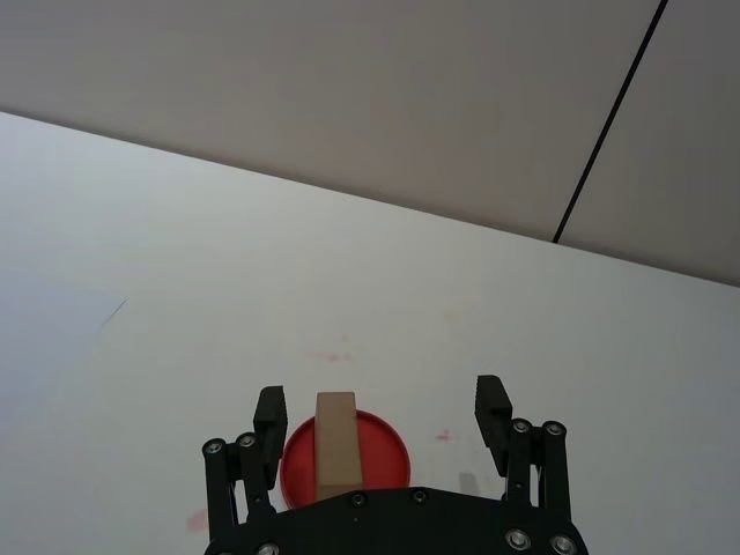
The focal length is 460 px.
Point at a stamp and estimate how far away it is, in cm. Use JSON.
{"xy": [337, 444], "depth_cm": 20.3}
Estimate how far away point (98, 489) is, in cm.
22.5
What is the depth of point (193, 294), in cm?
31.8
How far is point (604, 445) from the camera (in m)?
0.28
